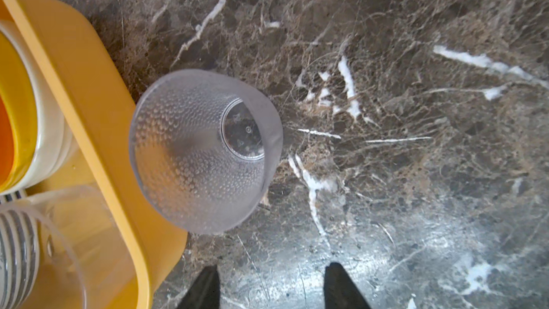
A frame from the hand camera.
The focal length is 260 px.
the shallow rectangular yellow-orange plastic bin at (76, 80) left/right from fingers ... Left by 11.8 cm
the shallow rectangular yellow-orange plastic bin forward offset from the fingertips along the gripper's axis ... 9.3 cm
